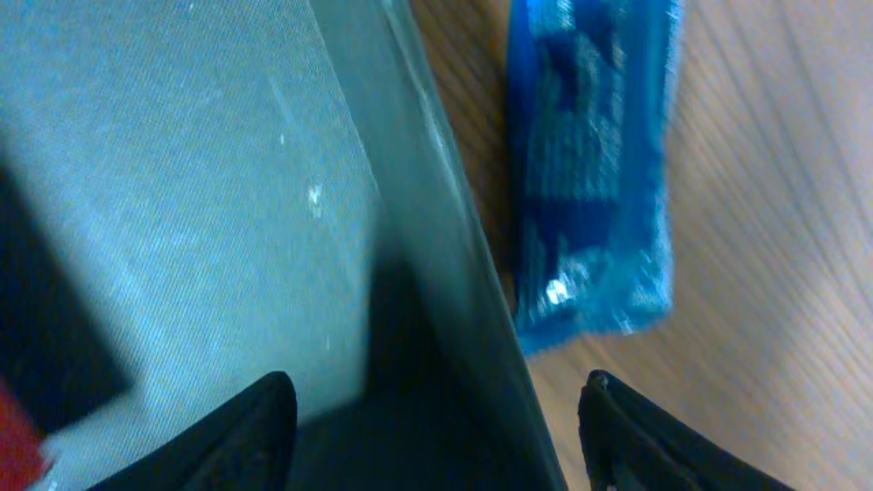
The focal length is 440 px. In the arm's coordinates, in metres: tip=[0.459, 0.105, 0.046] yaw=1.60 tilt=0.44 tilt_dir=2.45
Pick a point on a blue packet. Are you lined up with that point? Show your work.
Blue packet: at (592, 177)
Spot straight below the gripper: (384, 334)
Gap right in the picture ≈ 0.051 m
Gap up in the picture ≈ 0.050 m
Picture right, in the arm's axes = (cos(yaw), sin(yaw)) = (cos(1.60), sin(1.60)) = (-0.029, 1.000)
Picture up, in the arm's axes = (-sin(yaw), cos(yaw)) = (-1.000, -0.029)
Move = gap right * picture right + gap up * picture up = 0.051 * (-0.029, 1.000) + 0.050 * (-1.000, -0.029) = (-0.051, 0.050) m
Target = tip + move = (0.459, 0.105) + (-0.051, 0.050) = (0.408, 0.155) m
Distance to move = sqrt((-0.051)^2 + 0.050^2) = 0.071 m
Lined up (within 0.02 m)? 0.071 >= 0.02, so no
